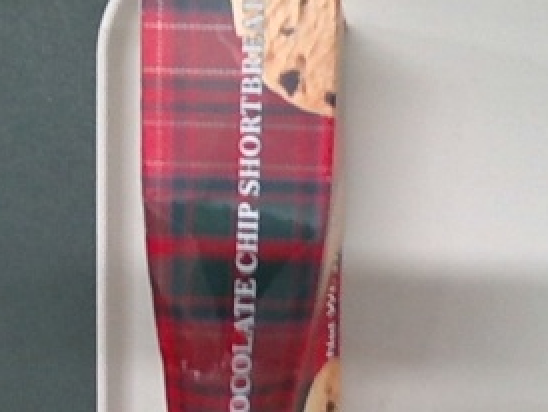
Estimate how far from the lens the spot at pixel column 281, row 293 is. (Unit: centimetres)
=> 13.7 centimetres
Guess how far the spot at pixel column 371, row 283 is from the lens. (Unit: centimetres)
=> 20.5 centimetres
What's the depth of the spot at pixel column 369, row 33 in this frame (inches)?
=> 8.1 inches
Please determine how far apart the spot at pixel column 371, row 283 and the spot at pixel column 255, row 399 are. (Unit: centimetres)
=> 7.5 centimetres
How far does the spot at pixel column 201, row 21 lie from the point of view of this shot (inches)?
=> 5.3 inches
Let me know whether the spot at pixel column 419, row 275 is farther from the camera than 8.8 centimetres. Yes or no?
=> yes
